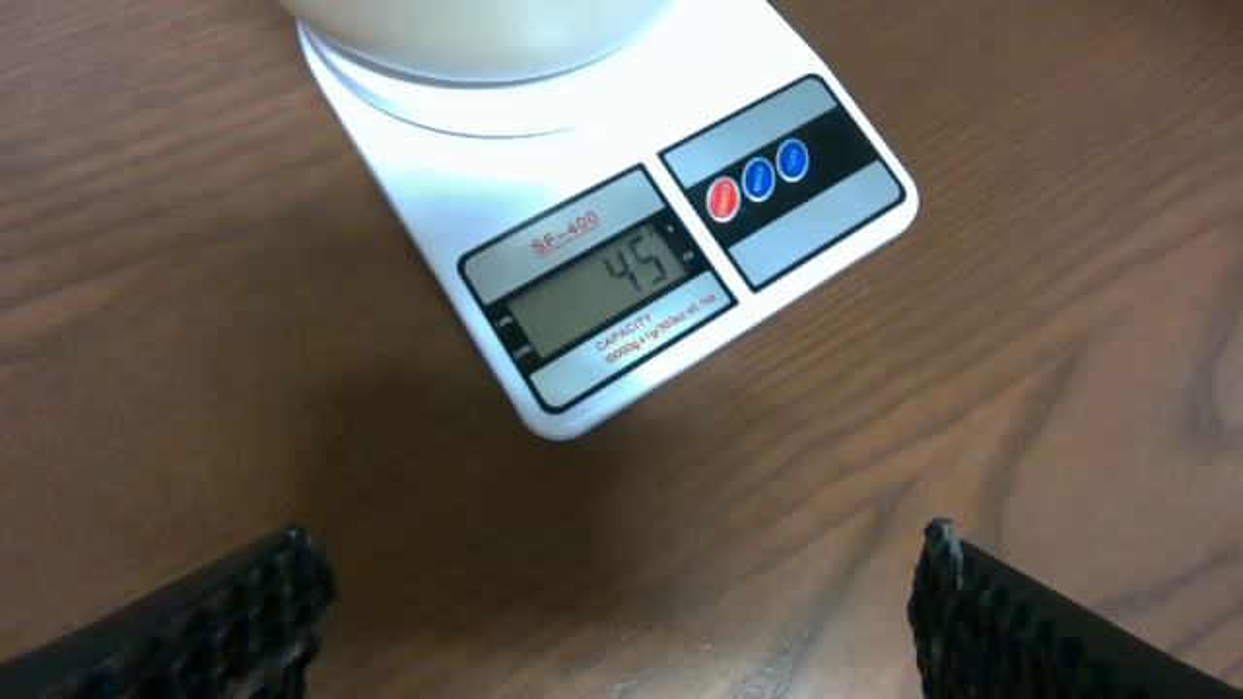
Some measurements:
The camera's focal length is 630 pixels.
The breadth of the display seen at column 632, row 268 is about 19 mm.
